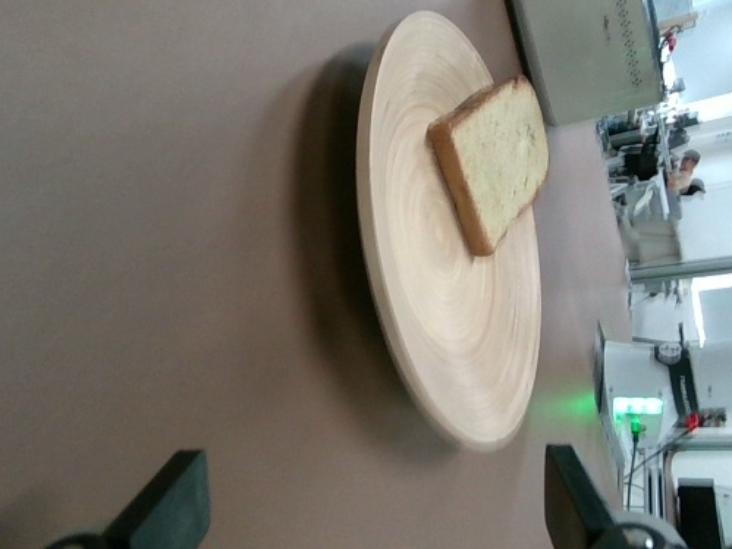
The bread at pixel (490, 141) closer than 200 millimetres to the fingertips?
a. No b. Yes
a
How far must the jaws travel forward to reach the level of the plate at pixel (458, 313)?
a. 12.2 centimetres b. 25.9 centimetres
b
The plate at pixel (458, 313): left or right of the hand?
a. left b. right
b
